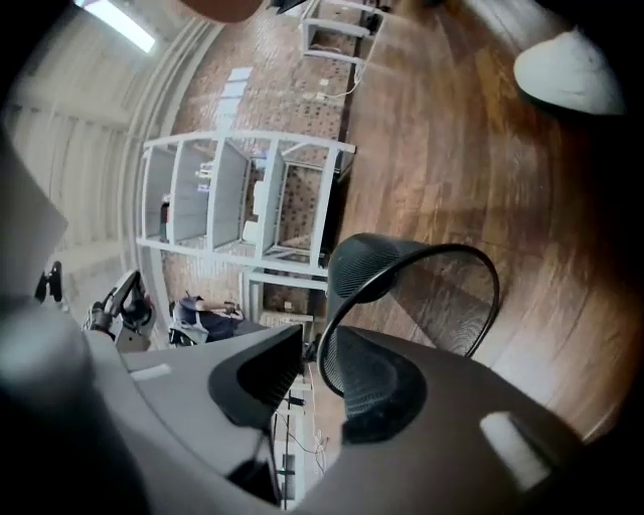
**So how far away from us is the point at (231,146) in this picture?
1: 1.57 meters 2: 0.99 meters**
2

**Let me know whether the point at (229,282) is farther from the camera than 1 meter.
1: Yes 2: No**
1

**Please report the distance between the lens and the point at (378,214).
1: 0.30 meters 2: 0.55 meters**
2

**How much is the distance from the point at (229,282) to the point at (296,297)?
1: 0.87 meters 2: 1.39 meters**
1

